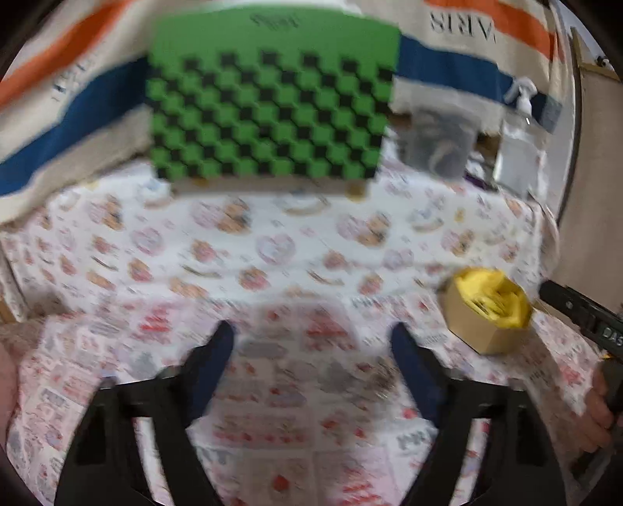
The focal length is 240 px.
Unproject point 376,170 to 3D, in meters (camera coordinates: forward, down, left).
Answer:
(0.171, -0.069, -0.052)

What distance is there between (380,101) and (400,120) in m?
0.17

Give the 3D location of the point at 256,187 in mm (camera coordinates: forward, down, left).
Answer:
(190, -60, 44)

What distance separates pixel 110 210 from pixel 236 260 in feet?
0.48

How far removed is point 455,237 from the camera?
0.25 m

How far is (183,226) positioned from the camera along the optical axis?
19.9cm

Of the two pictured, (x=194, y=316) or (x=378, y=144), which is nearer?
(x=378, y=144)

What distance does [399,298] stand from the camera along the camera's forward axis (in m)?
0.27

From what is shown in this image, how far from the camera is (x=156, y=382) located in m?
0.07

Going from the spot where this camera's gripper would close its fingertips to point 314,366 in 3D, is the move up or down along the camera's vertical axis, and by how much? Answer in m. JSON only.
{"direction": "down", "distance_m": 0.058}

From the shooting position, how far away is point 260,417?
0.485ft

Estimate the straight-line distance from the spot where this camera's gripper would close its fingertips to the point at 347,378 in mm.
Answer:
92

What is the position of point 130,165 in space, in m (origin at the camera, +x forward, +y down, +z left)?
(0.192, -0.103, 0.196)

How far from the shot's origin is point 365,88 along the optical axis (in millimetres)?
131

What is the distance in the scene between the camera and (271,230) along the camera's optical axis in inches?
8.53

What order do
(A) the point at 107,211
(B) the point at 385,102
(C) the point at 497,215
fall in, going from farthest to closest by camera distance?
1. (C) the point at 497,215
2. (A) the point at 107,211
3. (B) the point at 385,102

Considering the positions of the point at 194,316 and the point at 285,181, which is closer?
the point at 285,181

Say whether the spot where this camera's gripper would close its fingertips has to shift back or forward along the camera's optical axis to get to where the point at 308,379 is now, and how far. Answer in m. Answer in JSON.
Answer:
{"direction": "forward", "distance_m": 0.052}

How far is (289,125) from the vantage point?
143 mm

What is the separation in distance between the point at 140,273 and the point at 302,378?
0.21 metres

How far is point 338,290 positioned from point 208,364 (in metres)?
0.20

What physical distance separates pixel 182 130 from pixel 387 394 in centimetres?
25.8

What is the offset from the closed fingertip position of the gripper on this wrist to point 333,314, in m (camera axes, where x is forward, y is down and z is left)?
(0.118, 0.023, -0.026)

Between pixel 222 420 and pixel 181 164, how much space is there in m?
0.19

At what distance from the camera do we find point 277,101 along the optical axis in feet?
0.43

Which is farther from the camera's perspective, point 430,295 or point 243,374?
point 430,295

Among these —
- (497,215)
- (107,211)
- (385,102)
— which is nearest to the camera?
(385,102)
